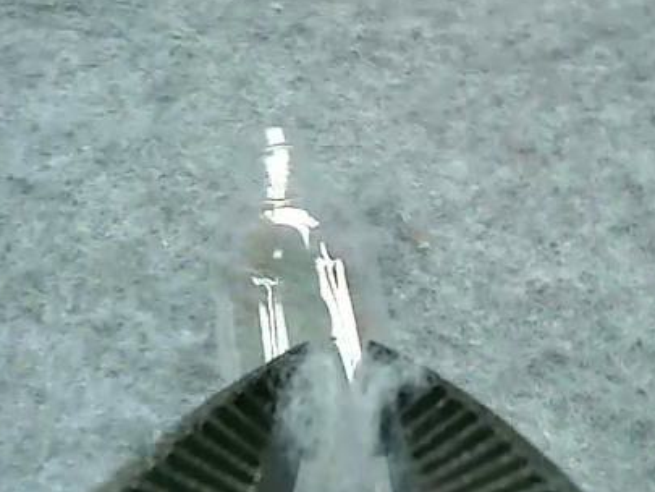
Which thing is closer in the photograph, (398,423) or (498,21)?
(398,423)

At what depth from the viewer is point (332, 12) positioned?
0.23 m

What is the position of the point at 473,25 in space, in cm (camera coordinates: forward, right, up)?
(22.4, 4.5, 6.8)

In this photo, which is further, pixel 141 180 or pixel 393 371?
pixel 141 180

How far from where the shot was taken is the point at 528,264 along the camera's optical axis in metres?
0.20

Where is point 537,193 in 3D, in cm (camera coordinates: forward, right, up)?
(20.5, 6.0, 1.5)

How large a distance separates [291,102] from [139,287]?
70 millimetres

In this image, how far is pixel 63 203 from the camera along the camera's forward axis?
217mm

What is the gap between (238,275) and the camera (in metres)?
0.20

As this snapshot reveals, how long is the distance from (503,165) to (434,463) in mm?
125

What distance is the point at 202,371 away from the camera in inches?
7.76

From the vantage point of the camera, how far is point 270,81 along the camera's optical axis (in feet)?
0.73

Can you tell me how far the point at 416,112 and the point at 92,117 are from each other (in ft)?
0.32

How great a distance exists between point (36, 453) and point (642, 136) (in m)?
0.19

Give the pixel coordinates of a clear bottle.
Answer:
[285,266]

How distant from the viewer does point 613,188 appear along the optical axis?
204mm

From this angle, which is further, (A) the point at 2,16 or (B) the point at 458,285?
(A) the point at 2,16

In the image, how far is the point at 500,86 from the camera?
0.22 meters
